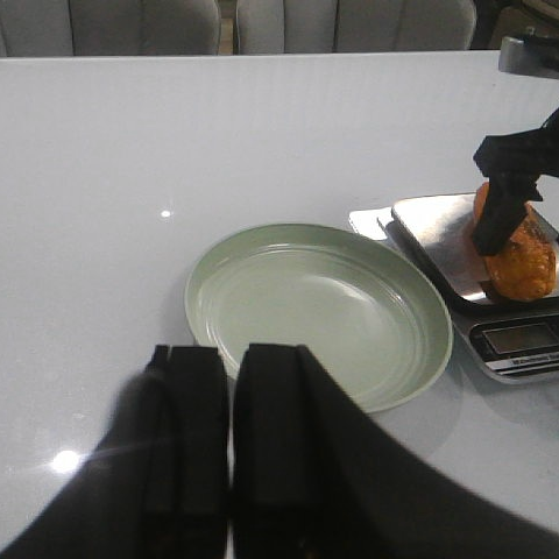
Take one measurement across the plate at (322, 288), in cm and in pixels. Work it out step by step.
True size ≈ 19.5 cm
Edges: (189, 278), (451, 345)
Size in pixels = √((451 - 189)² + (345 - 278)²) = 270 px
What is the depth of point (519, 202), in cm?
39.4
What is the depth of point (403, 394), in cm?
37.5
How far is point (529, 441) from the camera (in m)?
0.379
